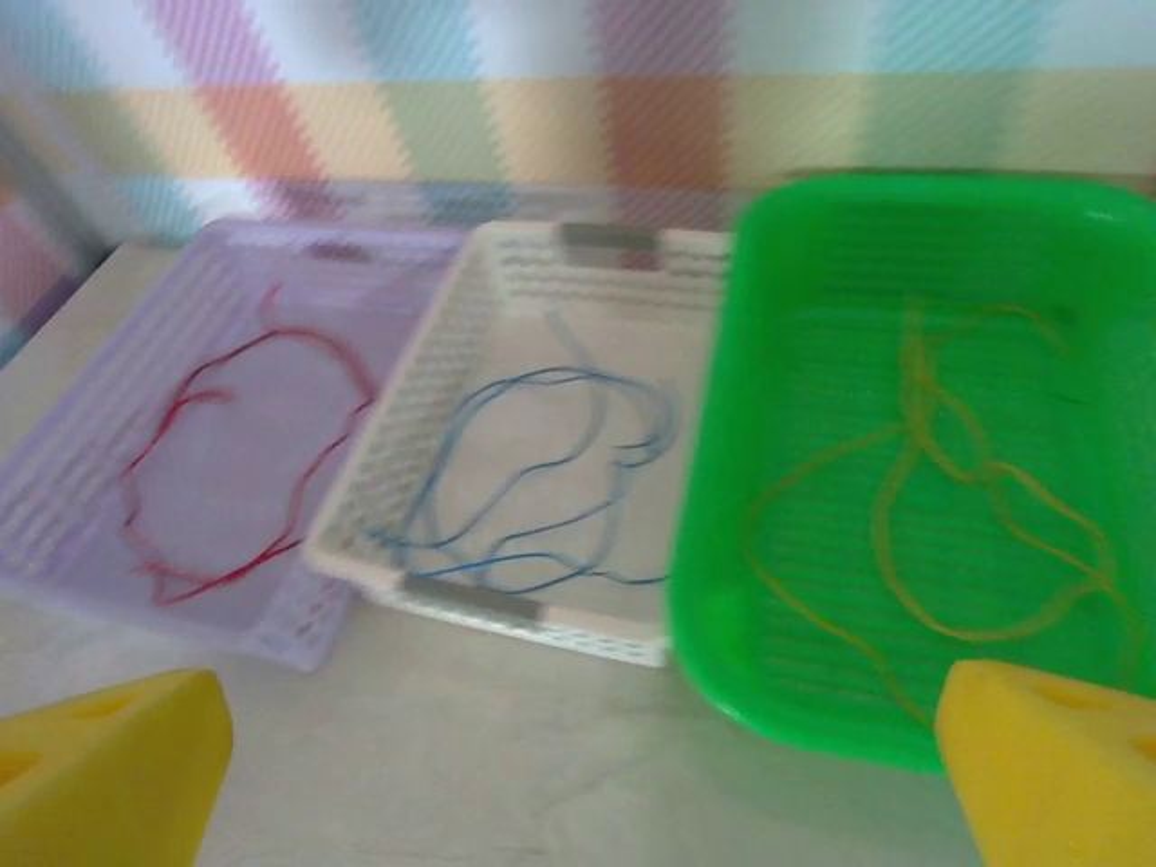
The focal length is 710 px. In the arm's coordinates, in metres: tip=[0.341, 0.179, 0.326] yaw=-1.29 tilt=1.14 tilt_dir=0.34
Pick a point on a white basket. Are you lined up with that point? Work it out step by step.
White basket: pixel (542, 624)
Spot straight below the gripper: below the picture
Error right in the picture ~ -0.048 m
Error up in the picture ~ 0.115 m
Picture right, in the arm's axes = (cos(yaw), sin(yaw)) = (cos(-1.29), sin(-1.29)) = (0.277, -0.961)
Picture up, in the arm's axes = (-sin(yaw), cos(yaw)) = (0.961, 0.277)
Move = error right * picture right + error up * picture up = -0.048 * (0.277, -0.961) + 0.115 * (0.961, 0.277) = (0.097, 0.078) m
Target = tip + move = (0.341, 0.179) + (0.097, 0.078) = (0.438, 0.257) m
Length of the move = sqrt(0.097**2 + 0.078**2) = 0.124 m
Lined up (within 0.02 m)? 0.124 >= 0.02, so no
